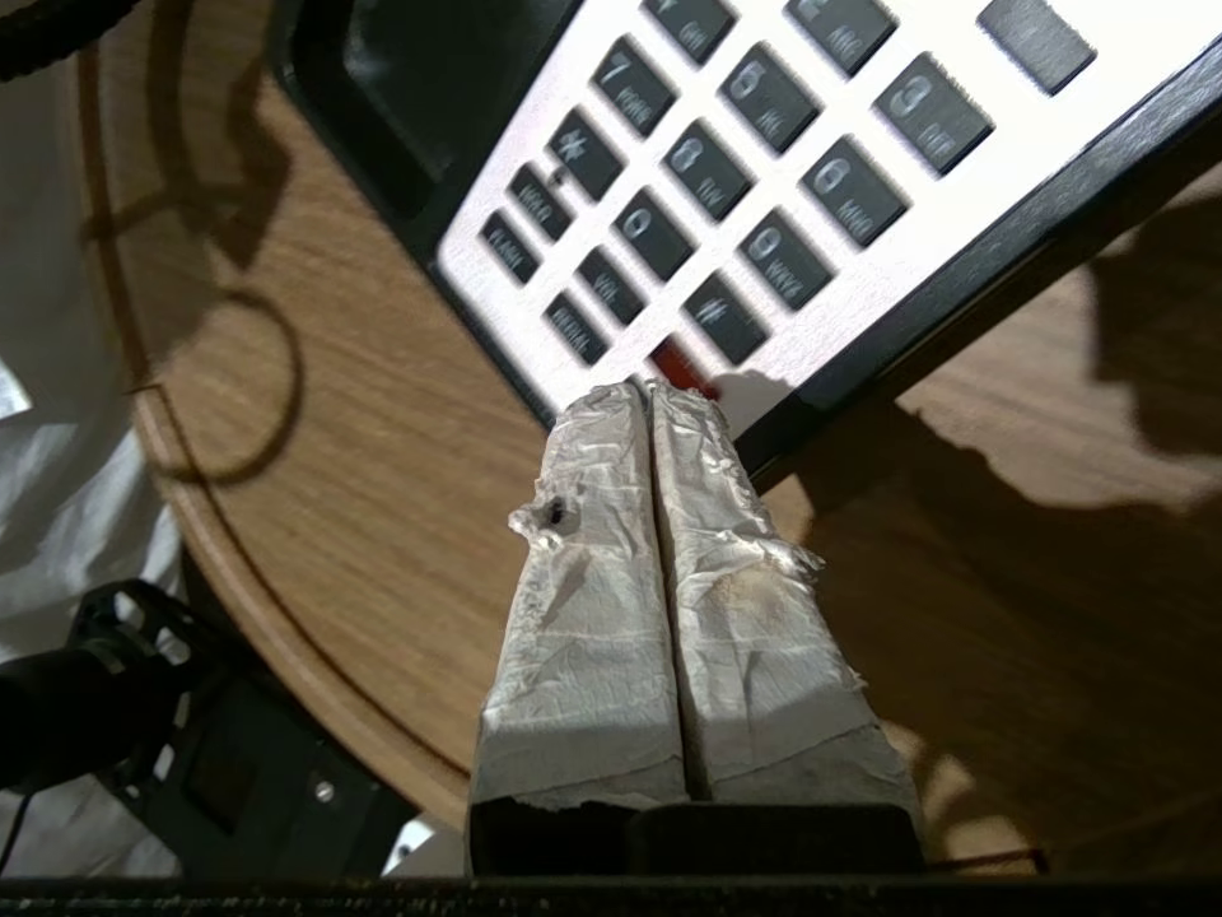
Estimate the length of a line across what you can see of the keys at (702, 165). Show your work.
True size ~ 1.5 cm
Edges: (680, 140), (735, 204)
Apparent size = sqrt((735 - 680)**2 + (204 - 140)**2) = 84 px
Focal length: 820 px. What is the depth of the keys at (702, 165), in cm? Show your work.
Depth = focal length * true size / apparent size = 820 * 1.5 / 84 = 14.6 cm
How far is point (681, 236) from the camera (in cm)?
14.5
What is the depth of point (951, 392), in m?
0.156
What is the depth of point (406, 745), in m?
0.269
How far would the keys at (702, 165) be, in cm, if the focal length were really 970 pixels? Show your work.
Depth = focal length * true size / apparent size = 970 * 1.5 / 84 = 17.3 cm
